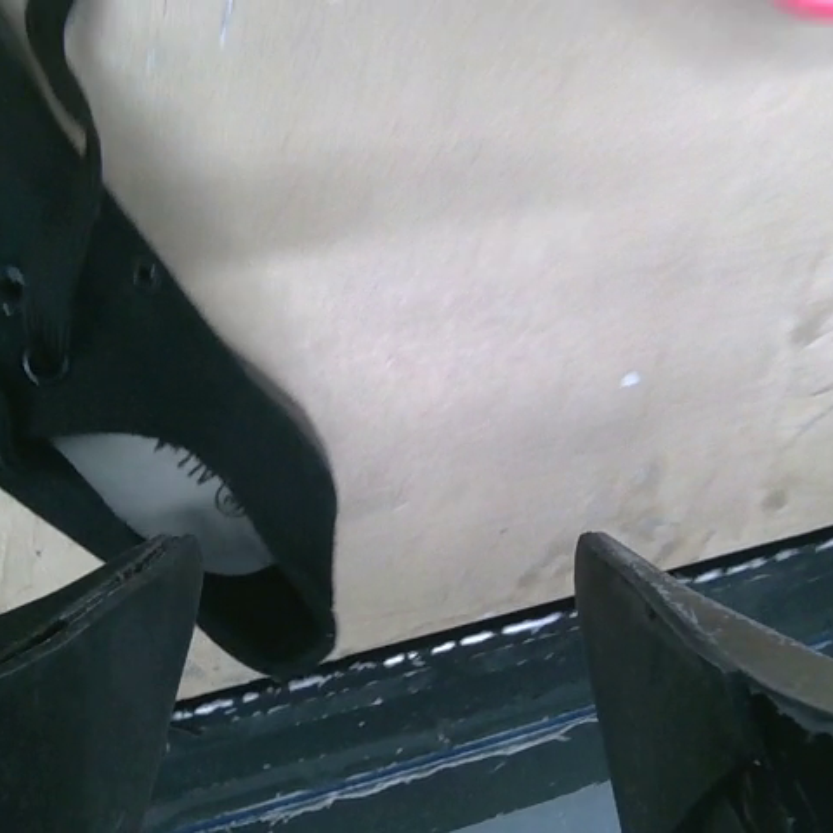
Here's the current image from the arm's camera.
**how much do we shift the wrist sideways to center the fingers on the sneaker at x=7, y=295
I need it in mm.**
left by 78

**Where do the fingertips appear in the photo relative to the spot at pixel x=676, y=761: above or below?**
above

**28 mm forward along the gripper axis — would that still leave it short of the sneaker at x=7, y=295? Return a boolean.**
true

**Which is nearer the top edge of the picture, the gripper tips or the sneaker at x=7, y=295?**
the sneaker at x=7, y=295

